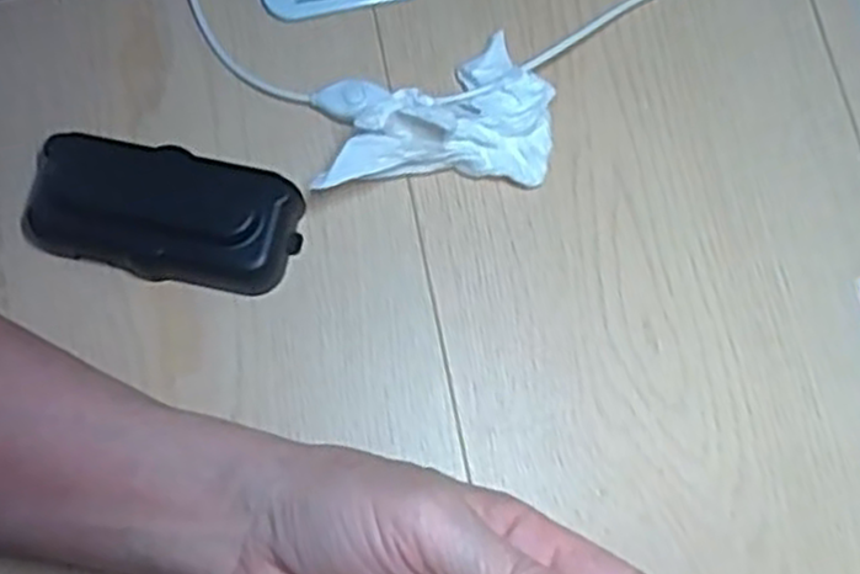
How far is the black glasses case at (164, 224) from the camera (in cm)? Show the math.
Opposite edges: (33, 181), (300, 248)
Real size ≈ 11.3 cm
Size in pixels = √((300 - 33)² + (248 - 181)²) = 275 px
Focal length ≈ 920 px
Depth = focal length × real size / size in pixels = 920 × 11.3 / 275 = 37.8 cm
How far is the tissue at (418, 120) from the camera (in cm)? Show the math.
Opposite edges: (329, 108), (550, 105)
Real size ≈ 9.2 cm
Size in pixels = √((550 - 329)² + (108 - 105)²) = 221 px
Depth = focal length × real size / size in pixels = 920 × 9.2 / 221 = 38.3 cm
